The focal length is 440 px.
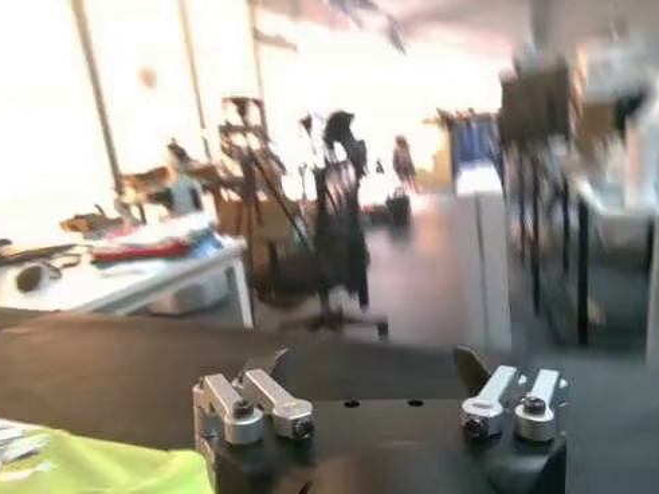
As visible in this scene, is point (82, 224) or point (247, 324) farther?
point (82, 224)

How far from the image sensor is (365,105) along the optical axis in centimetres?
683.0

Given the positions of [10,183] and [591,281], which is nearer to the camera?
[591,281]

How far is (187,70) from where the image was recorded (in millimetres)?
4750

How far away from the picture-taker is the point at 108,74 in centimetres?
397.5

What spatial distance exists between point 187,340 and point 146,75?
438.5 centimetres

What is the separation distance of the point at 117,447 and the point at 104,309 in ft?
1.945

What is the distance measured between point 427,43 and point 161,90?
4045mm

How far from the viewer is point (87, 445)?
1.319 ft

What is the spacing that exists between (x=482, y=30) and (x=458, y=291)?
5.155 metres

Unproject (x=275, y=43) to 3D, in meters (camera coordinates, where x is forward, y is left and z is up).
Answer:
(5.979, 0.711, 2.716)

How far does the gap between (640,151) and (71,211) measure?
12.845 ft

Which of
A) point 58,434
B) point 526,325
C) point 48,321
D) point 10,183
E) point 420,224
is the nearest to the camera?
point 58,434

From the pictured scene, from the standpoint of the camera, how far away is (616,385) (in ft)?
1.284

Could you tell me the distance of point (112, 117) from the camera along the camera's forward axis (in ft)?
13.184

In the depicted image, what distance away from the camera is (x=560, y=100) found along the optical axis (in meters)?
1.748

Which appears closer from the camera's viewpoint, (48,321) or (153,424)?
(153,424)

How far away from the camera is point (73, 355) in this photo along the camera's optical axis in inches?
24.83

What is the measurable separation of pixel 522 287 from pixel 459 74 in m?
4.906

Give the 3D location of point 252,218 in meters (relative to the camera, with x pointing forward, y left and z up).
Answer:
(3.123, 0.529, 0.200)

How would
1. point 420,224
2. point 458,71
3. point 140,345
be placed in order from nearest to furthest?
point 140,345 → point 420,224 → point 458,71

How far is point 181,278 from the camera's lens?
43.93 inches

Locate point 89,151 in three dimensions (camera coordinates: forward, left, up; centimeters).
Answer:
(383.7, 202.6, 80.9)
